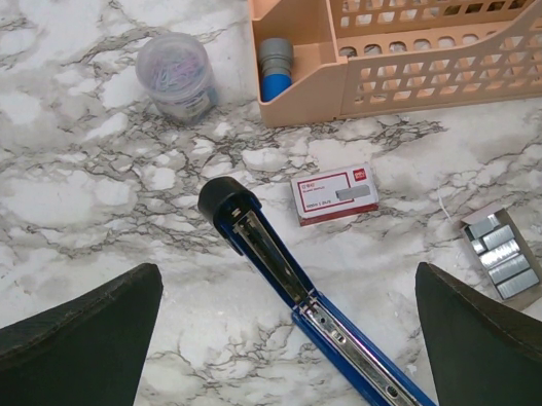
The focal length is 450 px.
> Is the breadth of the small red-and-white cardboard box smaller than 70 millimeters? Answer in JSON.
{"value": true}
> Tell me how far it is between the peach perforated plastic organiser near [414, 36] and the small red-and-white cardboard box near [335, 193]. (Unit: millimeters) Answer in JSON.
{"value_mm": 178}
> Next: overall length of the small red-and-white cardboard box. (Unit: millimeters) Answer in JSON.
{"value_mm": 67}
